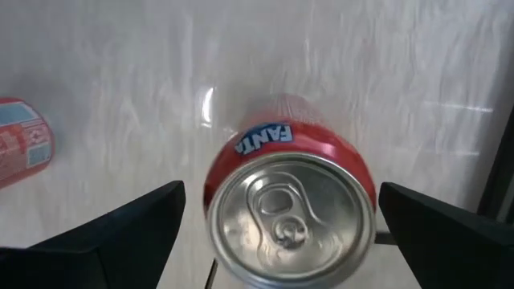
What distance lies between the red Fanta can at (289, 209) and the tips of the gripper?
0.017 meters
